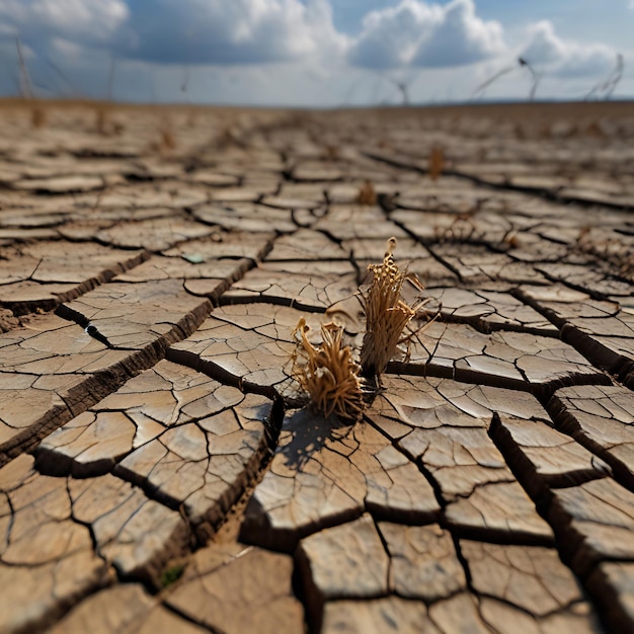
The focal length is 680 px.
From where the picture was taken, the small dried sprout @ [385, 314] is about 504 mm away.
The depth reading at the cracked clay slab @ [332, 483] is 428 mm.
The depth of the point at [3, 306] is 613 mm.
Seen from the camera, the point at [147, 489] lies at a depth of 418 mm.
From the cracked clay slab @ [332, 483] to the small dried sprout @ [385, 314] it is 137 mm.
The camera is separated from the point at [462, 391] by 522 mm.
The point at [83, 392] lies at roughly 500 mm from the camera.
